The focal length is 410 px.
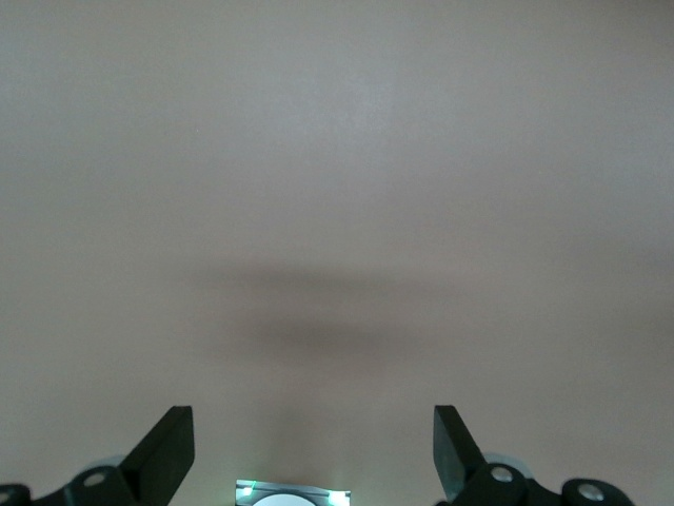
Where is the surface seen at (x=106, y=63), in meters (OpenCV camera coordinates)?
(-0.320, -0.266, 0.554)

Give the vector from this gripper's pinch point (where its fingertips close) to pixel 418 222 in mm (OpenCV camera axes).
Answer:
(124, -112, 428)

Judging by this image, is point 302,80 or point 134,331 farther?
point 134,331

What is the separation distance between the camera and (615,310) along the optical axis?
61.4 cm

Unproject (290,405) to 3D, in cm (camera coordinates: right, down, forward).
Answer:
(-8.0, 23.6, 65.1)

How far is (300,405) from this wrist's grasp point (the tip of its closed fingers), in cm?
52.0

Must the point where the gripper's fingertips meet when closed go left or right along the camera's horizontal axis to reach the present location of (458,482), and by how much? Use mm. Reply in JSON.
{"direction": "right", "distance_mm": 45}

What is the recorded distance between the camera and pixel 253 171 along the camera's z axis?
0.581 m

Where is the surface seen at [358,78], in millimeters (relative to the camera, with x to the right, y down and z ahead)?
(25, -244, 554)

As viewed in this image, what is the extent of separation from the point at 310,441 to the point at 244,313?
239 millimetres

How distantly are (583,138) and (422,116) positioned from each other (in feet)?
0.750

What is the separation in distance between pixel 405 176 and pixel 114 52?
0.435 metres

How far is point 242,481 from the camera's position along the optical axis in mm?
681

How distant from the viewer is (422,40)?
543 mm

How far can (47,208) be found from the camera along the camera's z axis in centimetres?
59.4

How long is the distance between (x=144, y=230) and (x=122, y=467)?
21.47 inches

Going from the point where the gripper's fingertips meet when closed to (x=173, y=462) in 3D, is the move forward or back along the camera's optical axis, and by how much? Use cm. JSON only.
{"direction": "back", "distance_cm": 3.2}

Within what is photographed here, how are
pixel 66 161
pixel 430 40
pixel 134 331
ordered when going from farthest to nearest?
1. pixel 134 331
2. pixel 66 161
3. pixel 430 40

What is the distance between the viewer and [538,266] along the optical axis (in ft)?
1.977

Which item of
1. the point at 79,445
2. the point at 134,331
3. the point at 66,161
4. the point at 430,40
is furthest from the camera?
the point at 79,445

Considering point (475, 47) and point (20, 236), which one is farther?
point (20, 236)

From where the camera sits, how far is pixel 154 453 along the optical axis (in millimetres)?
118

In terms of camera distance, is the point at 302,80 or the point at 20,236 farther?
the point at 20,236

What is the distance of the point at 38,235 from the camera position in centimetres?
60.2

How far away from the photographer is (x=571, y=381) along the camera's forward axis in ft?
2.091

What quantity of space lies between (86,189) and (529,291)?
66.9 centimetres

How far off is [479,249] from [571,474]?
0.419 metres
